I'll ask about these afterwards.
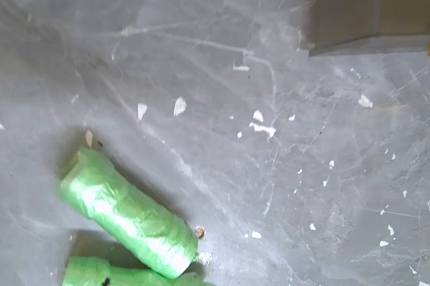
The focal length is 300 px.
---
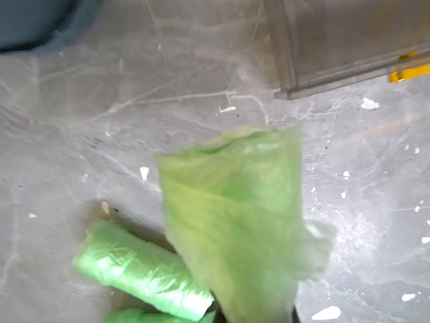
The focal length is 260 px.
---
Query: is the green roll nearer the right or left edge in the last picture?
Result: left
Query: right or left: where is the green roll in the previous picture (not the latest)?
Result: left
